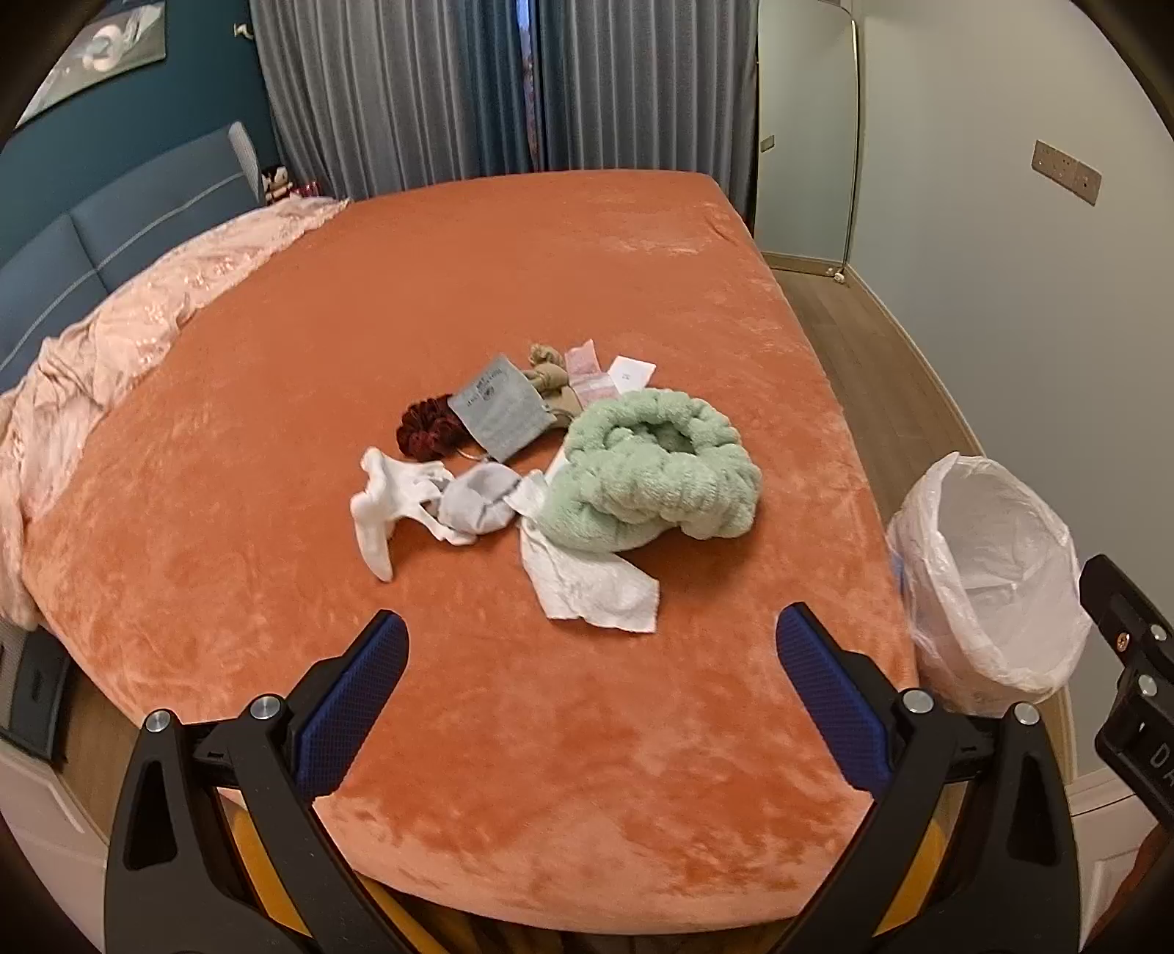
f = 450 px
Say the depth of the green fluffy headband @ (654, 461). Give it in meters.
The depth is 0.272 m.
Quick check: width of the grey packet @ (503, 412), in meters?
That'd be about 0.075 m.
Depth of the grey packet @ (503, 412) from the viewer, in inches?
16.8 in from the camera.
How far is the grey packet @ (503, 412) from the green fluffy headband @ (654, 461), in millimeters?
Just about 203 mm.
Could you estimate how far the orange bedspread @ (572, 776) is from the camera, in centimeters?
Approximately 23.6 cm.
